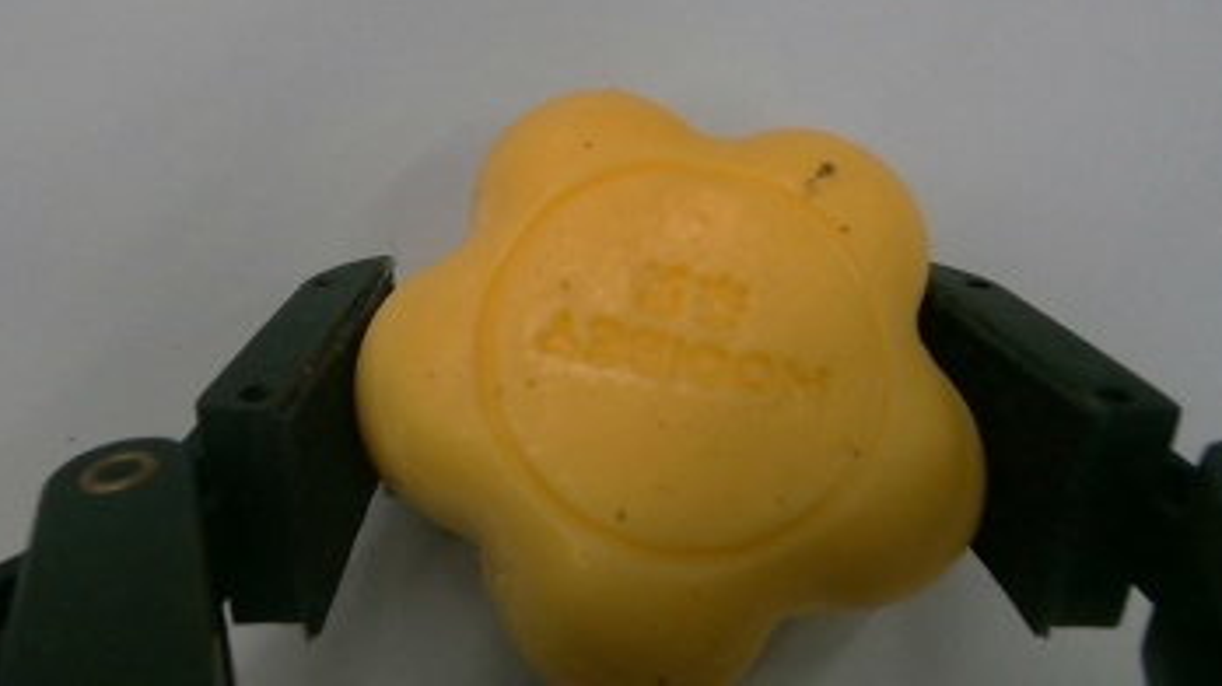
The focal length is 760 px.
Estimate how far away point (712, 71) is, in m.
0.122
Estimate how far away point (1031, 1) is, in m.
0.125
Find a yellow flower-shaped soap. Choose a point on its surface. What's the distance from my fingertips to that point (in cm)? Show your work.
Where the fingertips would meet: at (625, 316), depth ≈ 11.4 cm
Yellow flower-shaped soap: at (660, 404), depth ≈ 6.5 cm
Ahead = object depth − fingertip depth = 6.5 − 11.4 = -4.9 cm
Right of the fingertips ≈ -0.1 cm
Down from the fingertips ≈ 0.4 cm
Total distance = √(ahead² + right² + down²) = √((-4.9)² + (-0.1)² + 0.4²) = 4.9 cm
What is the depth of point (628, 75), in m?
0.122
